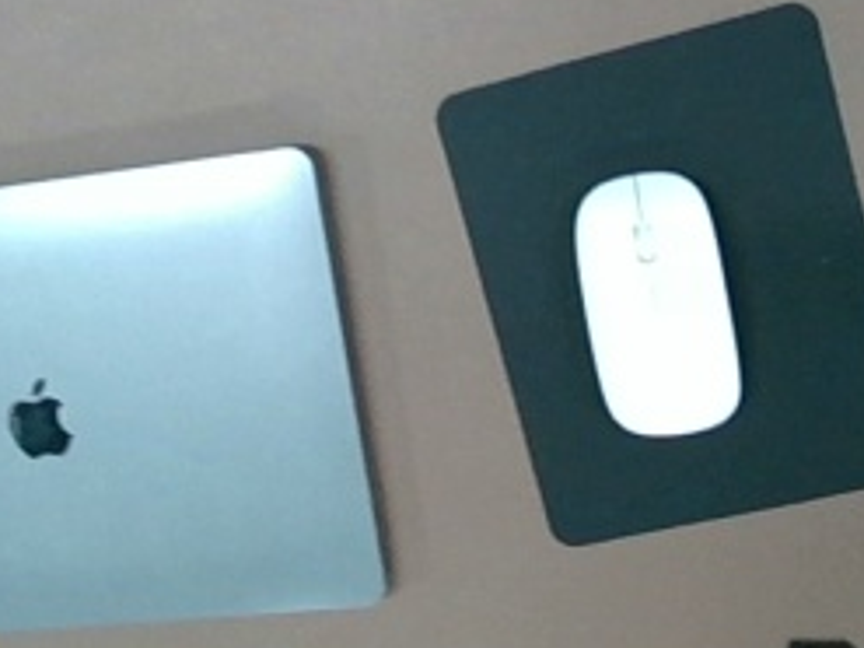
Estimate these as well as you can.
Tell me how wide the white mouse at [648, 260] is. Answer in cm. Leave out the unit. 5.9
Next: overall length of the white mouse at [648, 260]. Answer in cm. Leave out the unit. 11.1
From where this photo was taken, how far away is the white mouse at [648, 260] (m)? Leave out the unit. 0.564
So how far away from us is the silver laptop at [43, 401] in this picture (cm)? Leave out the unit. 62.5
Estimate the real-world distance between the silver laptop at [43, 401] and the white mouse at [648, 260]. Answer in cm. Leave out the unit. 28.6
